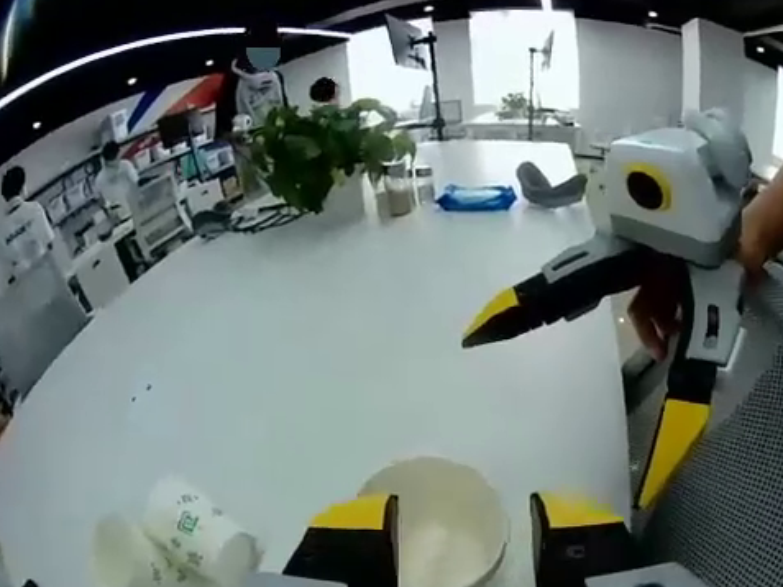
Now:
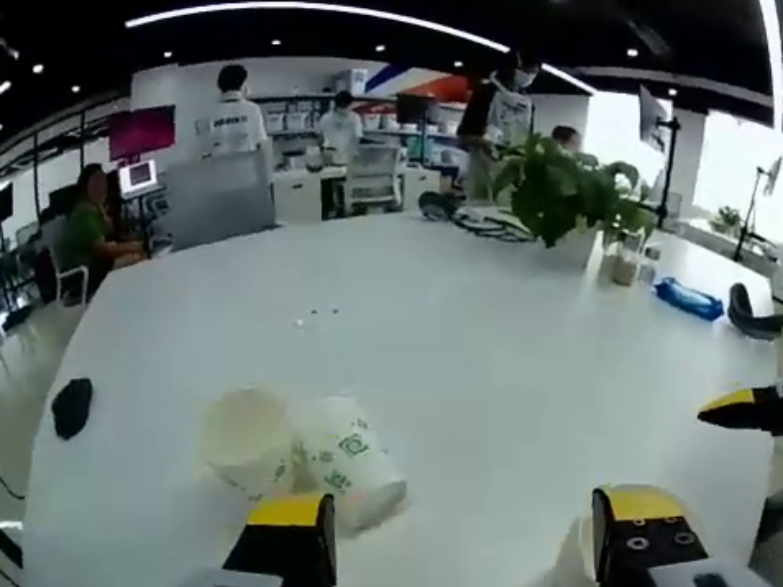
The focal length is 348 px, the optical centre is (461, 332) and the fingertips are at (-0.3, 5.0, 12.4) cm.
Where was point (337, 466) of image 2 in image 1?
[186, 547]
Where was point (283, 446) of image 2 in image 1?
[142, 554]
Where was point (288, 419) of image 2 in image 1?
[136, 528]
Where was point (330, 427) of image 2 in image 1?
[162, 516]
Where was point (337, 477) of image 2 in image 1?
[192, 556]
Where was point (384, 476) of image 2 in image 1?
[224, 536]
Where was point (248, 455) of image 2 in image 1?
[127, 575]
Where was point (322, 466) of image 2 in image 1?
[180, 552]
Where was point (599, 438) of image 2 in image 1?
[415, 384]
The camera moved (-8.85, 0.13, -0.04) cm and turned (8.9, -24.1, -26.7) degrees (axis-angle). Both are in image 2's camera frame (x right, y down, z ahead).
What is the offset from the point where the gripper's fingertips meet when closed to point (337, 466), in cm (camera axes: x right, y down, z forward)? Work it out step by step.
Same point in image 1: (186, 547)
Lens distortion: too large to triangulate
Estimated depth ≈ 20.7 cm
Right of the camera ≈ -8.2 cm
Down from the camera ≈ 8.9 cm
From the fingertips = (right, down, depth) - fingertips = (-8.2, 8.9, 20.7) - (-0.3, 5.0, 12.4) = (-7.9, 3.9, 8.3) cm
Would closing now pinch that exact spot? no
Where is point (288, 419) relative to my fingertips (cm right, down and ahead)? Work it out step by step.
Same point in image 1: (136, 528)
Lens distortion: too large to triangulate
Estimated depth ≈ 21.3 cm
Right of the camera ≈ -11.9 cm
Down from the camera ≈ 6.0 cm
From the fingertips = (right, down, depth) - fingertips = (-11.9, 6.0, 21.3) - (-0.3, 5.0, 12.4) = (-11.6, 1.0, 8.9) cm
Would closing now pinch that exact spot? no
